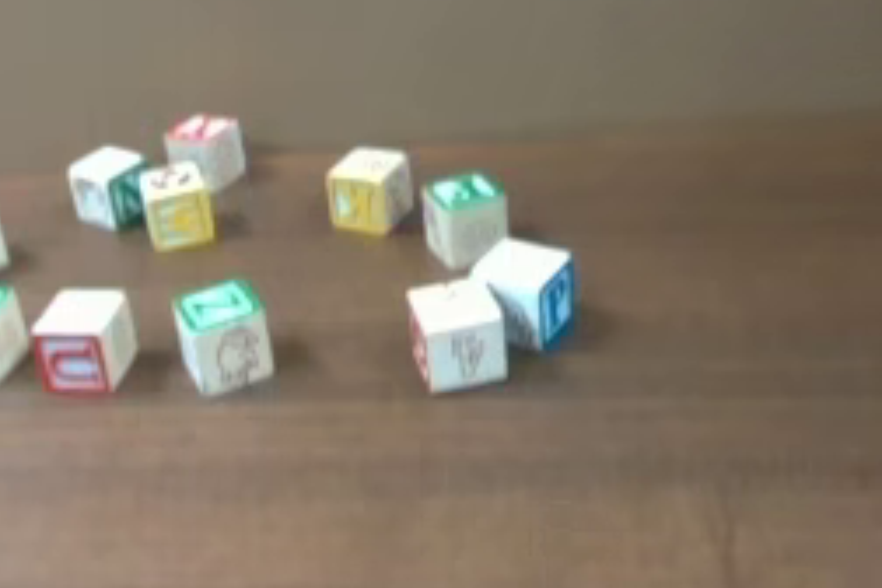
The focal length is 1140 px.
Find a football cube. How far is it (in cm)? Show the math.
Pixel: (453, 306)
Opposite edges: (451, 285), (465, 386)
Size in the image = sqrt((465 - 451)**2 + (386 - 285)**2) = 102 px
Actual size ~ 3.8 cm
Depth = focal length * actual size / size in the image = 1140 * 3.8 / 102 = 42.5 cm
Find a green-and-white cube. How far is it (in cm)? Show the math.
Pixel: (218, 309)
Opposite edges: (213, 284), (234, 387)
Size in the image = sqrt((234 - 213)**2 + (387 - 284)**2) = 105 px
Actual size ~ 4.1 cm
Depth = focal length * actual size / size in the image = 1140 * 4.1 / 105 = 44.5 cm
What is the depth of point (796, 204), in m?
0.524
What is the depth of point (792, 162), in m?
0.561
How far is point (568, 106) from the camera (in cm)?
62.6
